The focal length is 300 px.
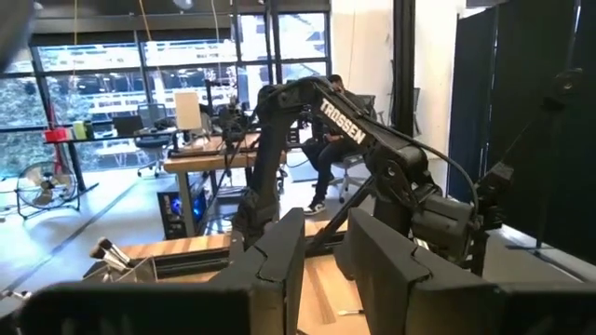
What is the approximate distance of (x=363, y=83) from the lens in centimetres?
415.6

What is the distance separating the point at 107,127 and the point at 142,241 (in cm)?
200.4

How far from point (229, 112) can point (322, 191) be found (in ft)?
3.898

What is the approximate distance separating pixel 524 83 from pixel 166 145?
12.572 ft

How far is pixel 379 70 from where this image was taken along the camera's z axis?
4.119 meters

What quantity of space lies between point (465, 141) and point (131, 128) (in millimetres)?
3708

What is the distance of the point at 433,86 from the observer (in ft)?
12.065

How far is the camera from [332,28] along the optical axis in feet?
13.154

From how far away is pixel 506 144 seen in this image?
225.8 centimetres

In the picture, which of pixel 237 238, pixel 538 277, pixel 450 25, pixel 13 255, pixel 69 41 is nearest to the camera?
pixel 237 238

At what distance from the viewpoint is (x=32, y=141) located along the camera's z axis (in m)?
3.826

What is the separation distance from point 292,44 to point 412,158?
420.6 centimetres

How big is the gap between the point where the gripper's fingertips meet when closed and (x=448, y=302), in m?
0.064

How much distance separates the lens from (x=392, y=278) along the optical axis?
0.068 m

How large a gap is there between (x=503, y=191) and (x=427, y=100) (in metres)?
3.348

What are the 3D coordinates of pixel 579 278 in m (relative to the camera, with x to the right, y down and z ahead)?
(1.673, 0.649, 1.789)

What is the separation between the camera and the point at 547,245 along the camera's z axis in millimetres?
2115

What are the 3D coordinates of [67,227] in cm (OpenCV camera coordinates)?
(-233.3, 57.4, 299.6)

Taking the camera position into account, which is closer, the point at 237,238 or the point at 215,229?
the point at 237,238

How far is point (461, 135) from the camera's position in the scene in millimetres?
2735

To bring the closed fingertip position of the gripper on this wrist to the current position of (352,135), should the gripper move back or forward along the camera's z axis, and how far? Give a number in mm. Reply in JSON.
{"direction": "forward", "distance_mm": 350}

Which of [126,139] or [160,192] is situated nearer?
[160,192]

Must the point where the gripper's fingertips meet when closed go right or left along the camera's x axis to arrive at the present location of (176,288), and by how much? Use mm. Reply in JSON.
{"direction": "left", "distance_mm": 25}

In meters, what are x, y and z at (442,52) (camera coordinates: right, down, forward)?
(1.669, -1.377, 3.500)

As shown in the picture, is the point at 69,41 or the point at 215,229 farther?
the point at 69,41

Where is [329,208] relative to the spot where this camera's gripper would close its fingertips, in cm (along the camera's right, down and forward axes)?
(27.3, 35.5, 282.2)

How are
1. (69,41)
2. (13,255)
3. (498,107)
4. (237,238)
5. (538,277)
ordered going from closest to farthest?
(237,238), (538,277), (498,107), (13,255), (69,41)
